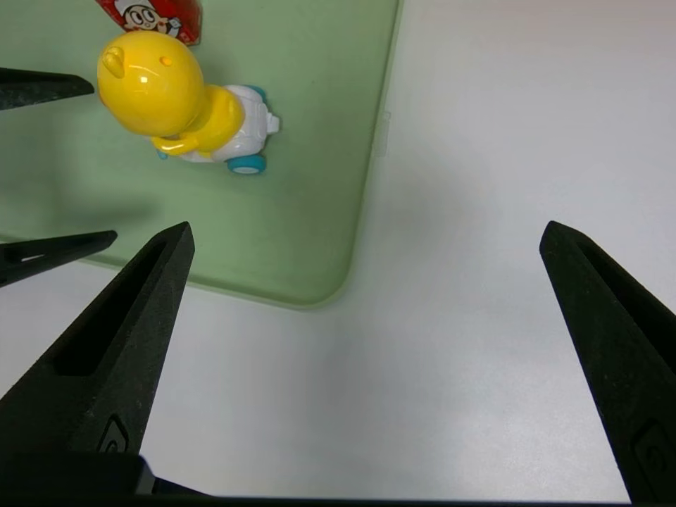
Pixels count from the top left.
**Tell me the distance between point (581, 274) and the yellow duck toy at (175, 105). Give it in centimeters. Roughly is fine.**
I'd say 21 cm.

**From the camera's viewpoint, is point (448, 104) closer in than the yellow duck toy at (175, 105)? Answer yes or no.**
No

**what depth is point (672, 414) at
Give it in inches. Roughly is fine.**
The camera is 3 in from point (672, 414).

